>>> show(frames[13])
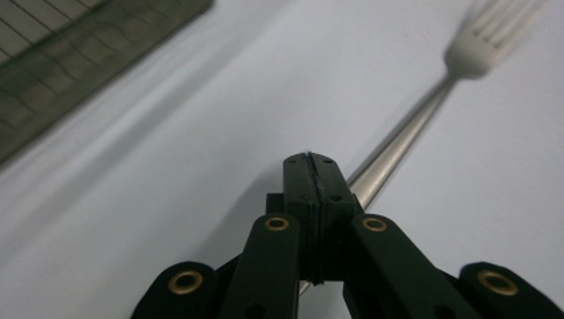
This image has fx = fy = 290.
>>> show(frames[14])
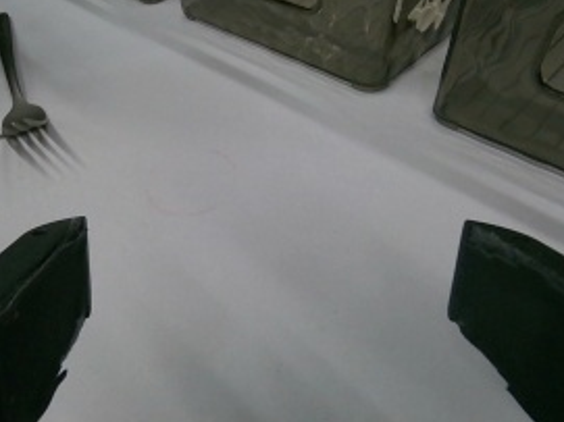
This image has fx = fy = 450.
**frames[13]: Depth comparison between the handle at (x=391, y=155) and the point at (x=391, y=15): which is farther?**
It's the point at (x=391, y=15).

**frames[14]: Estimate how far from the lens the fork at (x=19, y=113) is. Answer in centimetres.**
Close to 22.7 cm.

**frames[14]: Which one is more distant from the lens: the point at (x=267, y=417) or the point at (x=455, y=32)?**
It would be the point at (x=455, y=32).

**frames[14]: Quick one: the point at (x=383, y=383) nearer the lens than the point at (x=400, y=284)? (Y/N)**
Y

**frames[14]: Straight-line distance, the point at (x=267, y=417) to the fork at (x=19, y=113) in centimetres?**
Best guess: 20.1 cm.

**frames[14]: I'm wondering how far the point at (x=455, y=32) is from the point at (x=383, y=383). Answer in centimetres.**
The distance is about 13.4 cm.

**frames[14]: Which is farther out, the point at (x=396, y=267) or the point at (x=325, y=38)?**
I think the point at (x=325, y=38).

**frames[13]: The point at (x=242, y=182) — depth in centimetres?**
It's 11.6 cm away.

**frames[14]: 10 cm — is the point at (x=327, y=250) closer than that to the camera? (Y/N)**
N

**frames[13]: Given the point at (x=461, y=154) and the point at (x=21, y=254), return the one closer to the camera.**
The point at (x=21, y=254), it seems.

